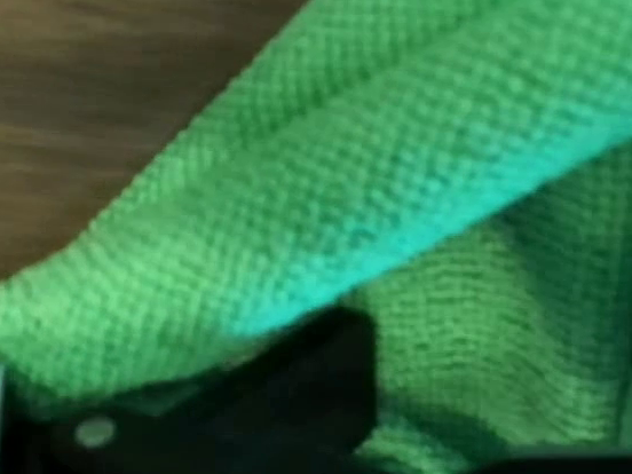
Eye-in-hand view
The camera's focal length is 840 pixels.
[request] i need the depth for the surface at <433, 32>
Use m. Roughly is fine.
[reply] About 0.11 meters.
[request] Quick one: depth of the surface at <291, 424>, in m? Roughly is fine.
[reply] Around 0.09 meters.
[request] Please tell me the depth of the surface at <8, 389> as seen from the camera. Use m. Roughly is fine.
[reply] 0.11 meters or so.
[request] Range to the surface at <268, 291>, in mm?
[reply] 108 millimeters, roughly.
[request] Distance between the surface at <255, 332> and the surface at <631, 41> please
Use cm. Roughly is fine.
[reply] ~6 centimeters
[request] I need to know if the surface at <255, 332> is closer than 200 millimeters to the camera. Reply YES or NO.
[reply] YES
